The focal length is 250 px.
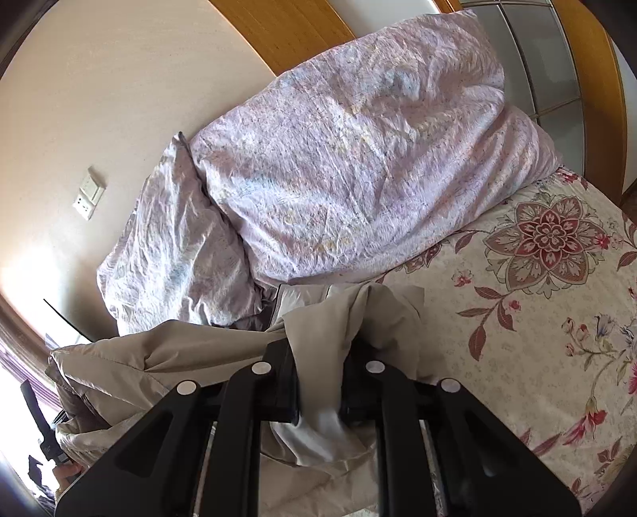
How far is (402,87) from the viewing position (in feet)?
0.82

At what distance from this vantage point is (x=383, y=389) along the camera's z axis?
0.07m

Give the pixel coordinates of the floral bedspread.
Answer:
[538,318]

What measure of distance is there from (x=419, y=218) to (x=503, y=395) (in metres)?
0.23

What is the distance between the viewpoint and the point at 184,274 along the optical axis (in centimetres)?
42.6

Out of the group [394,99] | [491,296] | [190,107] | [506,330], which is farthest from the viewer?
[190,107]

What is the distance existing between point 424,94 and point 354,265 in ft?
0.88

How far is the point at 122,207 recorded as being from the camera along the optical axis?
503mm

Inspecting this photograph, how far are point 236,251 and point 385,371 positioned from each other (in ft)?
1.27

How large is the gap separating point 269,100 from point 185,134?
0.746 feet

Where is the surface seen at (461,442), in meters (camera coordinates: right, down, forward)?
(0.037, 0.047, 0.041)

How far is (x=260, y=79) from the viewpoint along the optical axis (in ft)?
1.16

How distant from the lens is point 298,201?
13.00 inches

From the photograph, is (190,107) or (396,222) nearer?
(396,222)

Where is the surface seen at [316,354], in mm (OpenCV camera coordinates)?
(-1, 36, 87)

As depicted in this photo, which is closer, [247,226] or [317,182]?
[317,182]

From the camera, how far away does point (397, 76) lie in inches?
9.67

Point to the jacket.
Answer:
(159,361)

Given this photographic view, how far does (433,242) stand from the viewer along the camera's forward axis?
0.30m
